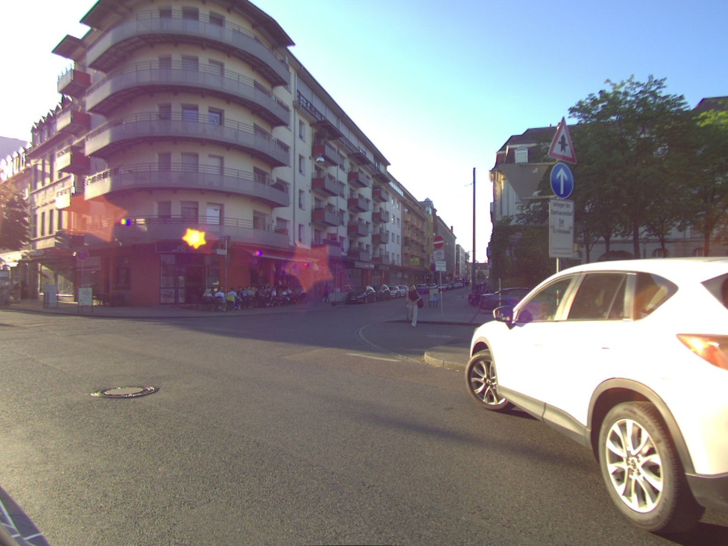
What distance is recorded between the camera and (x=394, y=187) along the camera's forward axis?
77.4 meters

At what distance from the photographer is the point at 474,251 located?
3723cm

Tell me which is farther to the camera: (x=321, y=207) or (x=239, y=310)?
(x=321, y=207)

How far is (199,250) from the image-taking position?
2582 centimetres

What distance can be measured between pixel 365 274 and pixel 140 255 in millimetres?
31925

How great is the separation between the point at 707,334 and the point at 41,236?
1916 inches

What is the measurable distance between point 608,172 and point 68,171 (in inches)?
1416

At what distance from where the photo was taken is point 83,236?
103 feet

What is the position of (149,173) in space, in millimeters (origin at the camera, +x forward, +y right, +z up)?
(26593, -12732, 5714)

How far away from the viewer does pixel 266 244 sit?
2854 centimetres

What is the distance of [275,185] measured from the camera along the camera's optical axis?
107 feet

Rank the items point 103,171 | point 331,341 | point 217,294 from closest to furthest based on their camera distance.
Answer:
point 331,341 → point 217,294 → point 103,171

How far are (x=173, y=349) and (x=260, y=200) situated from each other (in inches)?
790

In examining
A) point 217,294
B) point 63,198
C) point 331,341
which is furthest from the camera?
point 63,198

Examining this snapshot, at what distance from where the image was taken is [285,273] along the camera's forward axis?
3474cm

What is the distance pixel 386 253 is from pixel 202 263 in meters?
42.2

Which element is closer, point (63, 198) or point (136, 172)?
point (136, 172)

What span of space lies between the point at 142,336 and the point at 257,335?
10.8 feet

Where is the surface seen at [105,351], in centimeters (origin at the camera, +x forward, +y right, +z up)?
(969, -559, -166)

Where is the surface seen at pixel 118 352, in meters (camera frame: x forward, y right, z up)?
(9.70, -5.31, -1.67)

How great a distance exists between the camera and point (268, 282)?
32.4m

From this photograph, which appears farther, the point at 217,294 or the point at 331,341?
the point at 217,294

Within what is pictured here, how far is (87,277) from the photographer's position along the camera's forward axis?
1304 inches
